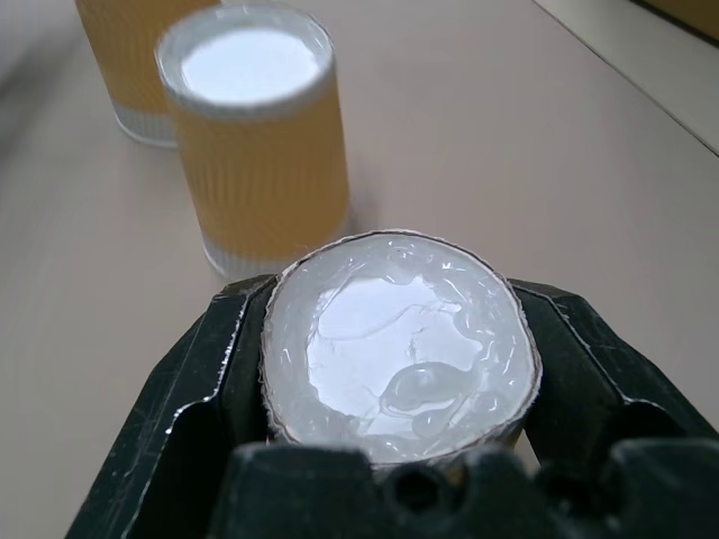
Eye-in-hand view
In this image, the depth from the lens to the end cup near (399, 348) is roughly 7.5 centimetres.
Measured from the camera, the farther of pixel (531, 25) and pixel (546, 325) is pixel (531, 25).
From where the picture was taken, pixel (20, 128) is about 24.7 centimetres away.
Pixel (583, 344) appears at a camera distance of 6.6 centimetres.
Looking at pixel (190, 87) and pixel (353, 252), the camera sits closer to pixel (353, 252).
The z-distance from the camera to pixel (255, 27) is 14.6 centimetres.
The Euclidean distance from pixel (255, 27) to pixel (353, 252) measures 10.2 centimetres.
